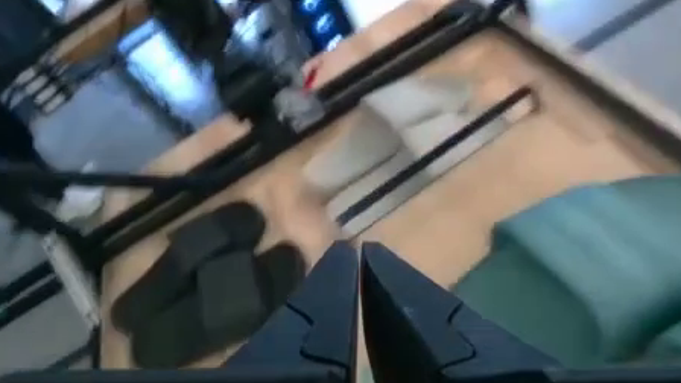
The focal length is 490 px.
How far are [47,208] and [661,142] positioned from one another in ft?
2.64

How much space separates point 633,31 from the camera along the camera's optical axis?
5.927 ft

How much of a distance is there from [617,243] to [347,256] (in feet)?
0.79

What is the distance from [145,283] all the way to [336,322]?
69.1 centimetres

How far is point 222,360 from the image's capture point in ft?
1.95

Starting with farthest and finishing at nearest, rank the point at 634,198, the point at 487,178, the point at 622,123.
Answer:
the point at 622,123 > the point at 487,178 > the point at 634,198

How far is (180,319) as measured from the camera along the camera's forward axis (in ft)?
2.05

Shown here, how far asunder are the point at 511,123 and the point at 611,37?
171.1 cm

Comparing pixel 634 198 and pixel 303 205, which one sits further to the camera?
pixel 303 205

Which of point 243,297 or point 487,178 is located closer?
point 487,178

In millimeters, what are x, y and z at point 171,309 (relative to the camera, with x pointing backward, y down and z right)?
(-640, 153, -221)

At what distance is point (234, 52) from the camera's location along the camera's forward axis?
677 millimetres

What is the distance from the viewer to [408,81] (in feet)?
2.26

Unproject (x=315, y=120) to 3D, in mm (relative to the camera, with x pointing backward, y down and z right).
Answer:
(-769, -110, -39)

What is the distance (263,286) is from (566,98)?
0.44m

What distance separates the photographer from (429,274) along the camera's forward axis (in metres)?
0.39

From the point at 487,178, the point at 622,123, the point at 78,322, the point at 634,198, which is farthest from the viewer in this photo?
the point at 78,322

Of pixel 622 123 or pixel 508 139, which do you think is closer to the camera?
pixel 508 139

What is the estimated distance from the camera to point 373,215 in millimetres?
429

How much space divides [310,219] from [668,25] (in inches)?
68.18

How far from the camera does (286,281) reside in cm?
59.7

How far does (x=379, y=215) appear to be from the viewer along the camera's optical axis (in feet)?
1.41

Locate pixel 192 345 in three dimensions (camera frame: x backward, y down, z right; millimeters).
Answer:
(-595, 186, -179)
